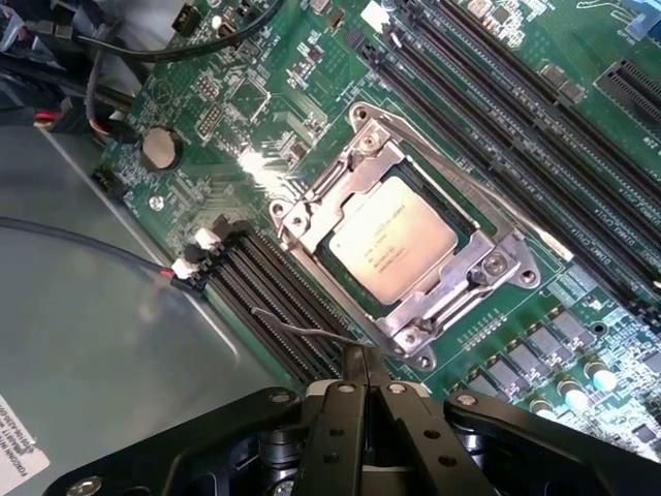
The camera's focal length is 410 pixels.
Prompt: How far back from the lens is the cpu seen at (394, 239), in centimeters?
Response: 16.6 centimeters

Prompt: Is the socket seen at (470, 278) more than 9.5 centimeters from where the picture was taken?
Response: yes

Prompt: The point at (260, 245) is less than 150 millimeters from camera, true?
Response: no

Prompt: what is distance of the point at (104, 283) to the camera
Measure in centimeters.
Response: 17.5 centimeters

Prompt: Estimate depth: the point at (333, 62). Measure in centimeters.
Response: 17.1 centimeters

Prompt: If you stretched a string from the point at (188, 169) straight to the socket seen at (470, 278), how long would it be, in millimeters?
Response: 143 millimeters

